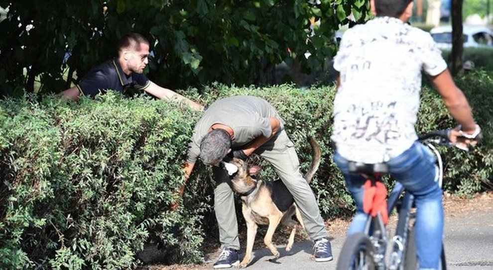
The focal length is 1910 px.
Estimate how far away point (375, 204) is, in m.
9.21
